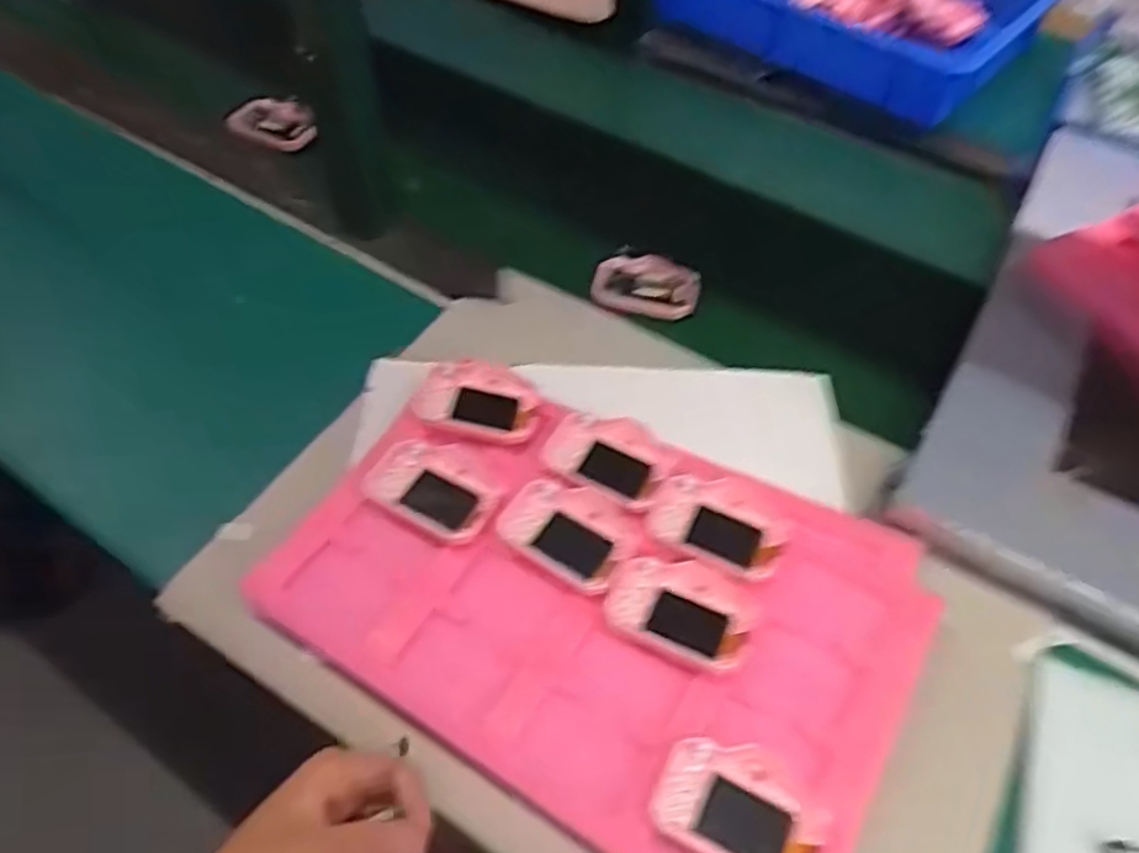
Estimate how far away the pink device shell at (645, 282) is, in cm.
68.7
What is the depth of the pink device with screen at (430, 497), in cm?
52.7
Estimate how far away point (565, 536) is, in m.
0.50
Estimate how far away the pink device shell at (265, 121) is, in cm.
80.9
